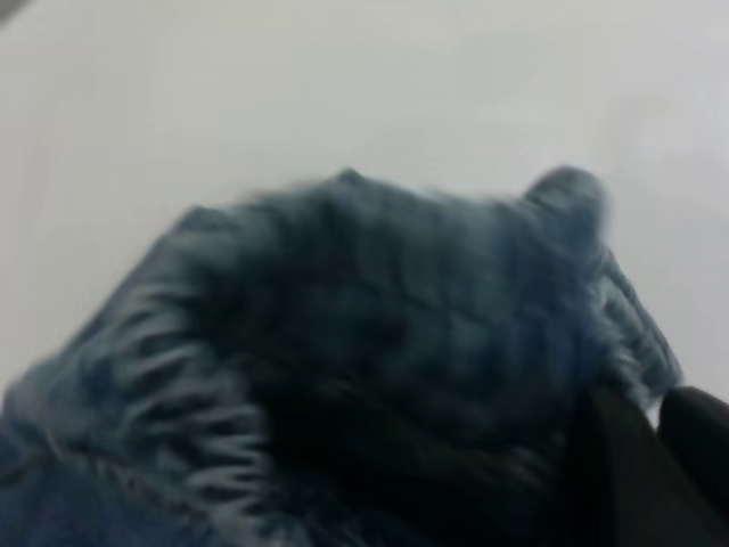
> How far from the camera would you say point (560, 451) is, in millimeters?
128 millimeters
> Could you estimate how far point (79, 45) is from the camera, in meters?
0.407 meters
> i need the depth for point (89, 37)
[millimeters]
410 millimeters
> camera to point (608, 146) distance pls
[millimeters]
398 millimeters
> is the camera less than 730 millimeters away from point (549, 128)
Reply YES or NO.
YES
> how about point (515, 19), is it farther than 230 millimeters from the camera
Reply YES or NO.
YES
